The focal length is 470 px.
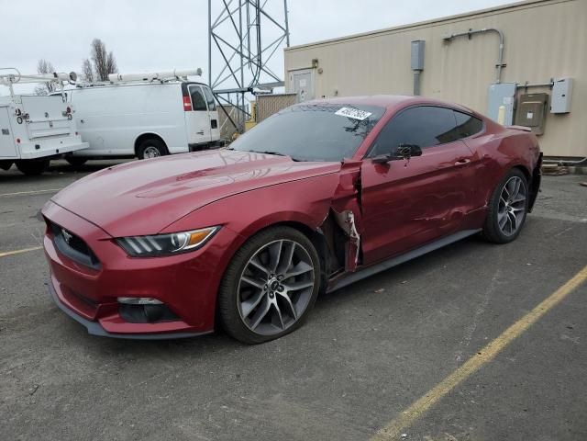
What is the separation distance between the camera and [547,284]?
383 centimetres

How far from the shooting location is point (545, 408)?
92.0 inches

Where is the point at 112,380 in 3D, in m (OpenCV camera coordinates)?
(-1.01, 0.89, 2.63)

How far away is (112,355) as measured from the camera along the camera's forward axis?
2889mm

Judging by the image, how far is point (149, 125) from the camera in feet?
37.1

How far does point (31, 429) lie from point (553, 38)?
10.8 m

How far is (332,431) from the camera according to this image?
2.21 metres

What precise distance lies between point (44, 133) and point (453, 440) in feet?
35.2

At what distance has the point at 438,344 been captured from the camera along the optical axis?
2953mm

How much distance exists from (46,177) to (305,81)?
784 centimetres

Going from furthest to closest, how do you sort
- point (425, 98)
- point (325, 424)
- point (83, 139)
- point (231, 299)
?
point (83, 139) > point (425, 98) > point (231, 299) > point (325, 424)

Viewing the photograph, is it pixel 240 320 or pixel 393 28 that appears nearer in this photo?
pixel 240 320

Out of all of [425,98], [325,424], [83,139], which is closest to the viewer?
[325,424]

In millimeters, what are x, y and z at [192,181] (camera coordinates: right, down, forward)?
(-643, -247, 3010)

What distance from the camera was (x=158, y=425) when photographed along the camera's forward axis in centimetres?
227

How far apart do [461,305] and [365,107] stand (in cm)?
174

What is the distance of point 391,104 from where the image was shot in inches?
152

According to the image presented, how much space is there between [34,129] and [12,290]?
750 centimetres

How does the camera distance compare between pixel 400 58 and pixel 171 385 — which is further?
pixel 400 58

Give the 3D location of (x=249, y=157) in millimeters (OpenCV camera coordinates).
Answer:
(-344, -486, 3666)

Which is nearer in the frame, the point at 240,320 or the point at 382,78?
the point at 240,320

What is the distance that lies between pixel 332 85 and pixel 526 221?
362 inches

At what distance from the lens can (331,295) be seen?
147 inches
